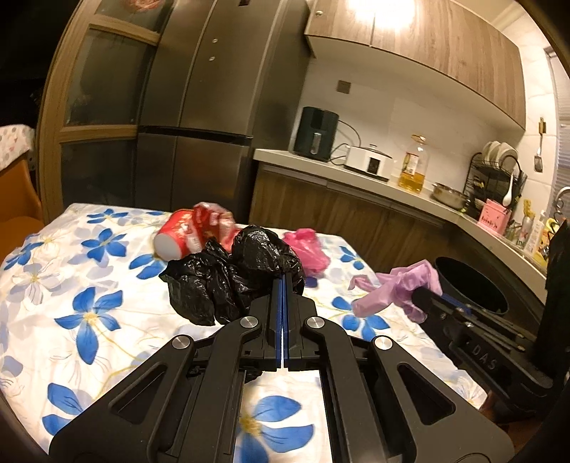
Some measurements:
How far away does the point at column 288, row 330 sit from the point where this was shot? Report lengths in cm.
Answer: 8 cm
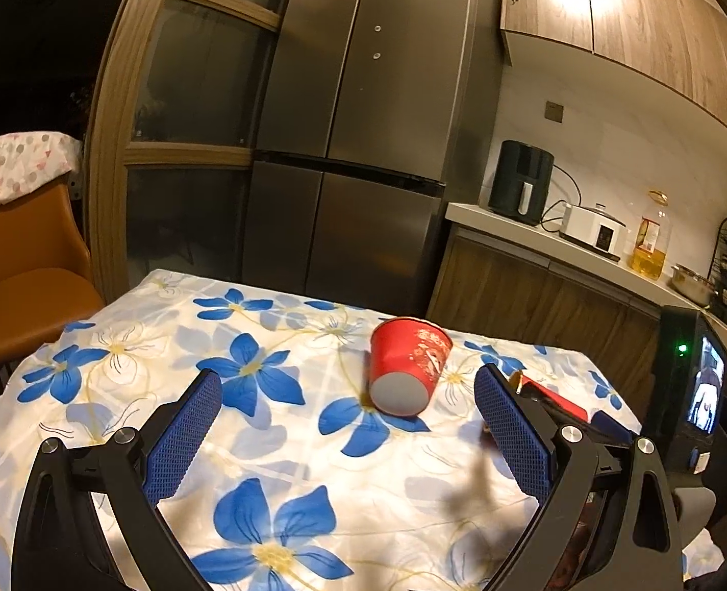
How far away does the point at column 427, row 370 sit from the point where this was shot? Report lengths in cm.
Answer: 24 cm
